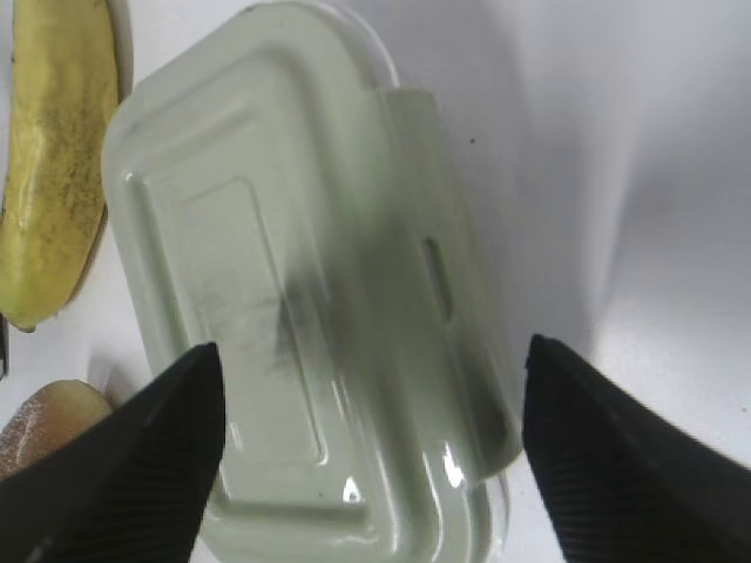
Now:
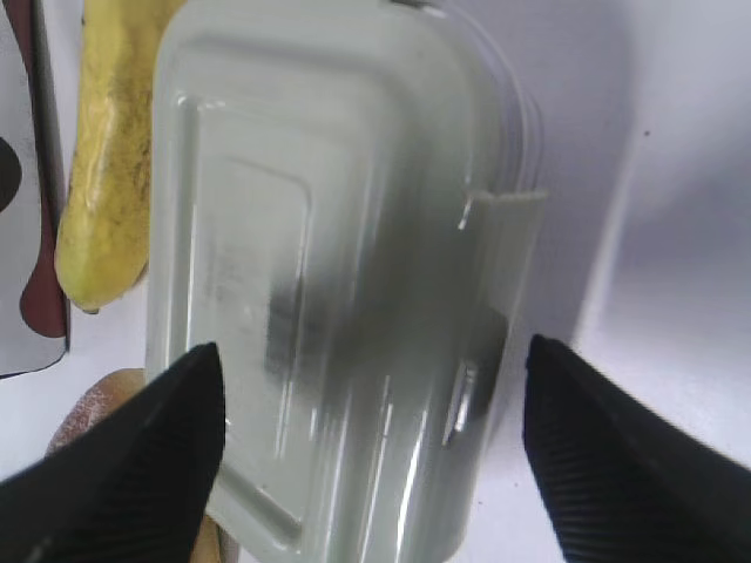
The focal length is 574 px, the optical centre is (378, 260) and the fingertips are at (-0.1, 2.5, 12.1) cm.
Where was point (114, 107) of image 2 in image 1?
[42, 134]
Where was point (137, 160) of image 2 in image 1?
[66, 181]
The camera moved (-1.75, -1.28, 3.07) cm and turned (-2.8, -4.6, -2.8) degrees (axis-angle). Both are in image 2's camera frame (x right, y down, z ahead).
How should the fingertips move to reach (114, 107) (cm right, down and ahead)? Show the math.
Same point in image 1: (42, 134)
Lens distortion: small, but the shift is too small to rely on once the turn is undone
Estimated depth ≈ 20.7 cm
Right of the camera = (x - centre x) × depth / focal length = (114 - 378) × 20.7 / 574 = -9.5 cm
Down from the camera = (y - centre y) × depth / focal length = (107 - 260) × 20.7 / 574 = -5.5 cm
Offset = (right, down, depth) - fingertips = (-9.5, -5.5, 20.7) - (-0.1, 2.5, 12.1) = (-9.4, -8.0, 8.6) cm
Is that point where the fingertips would close? no
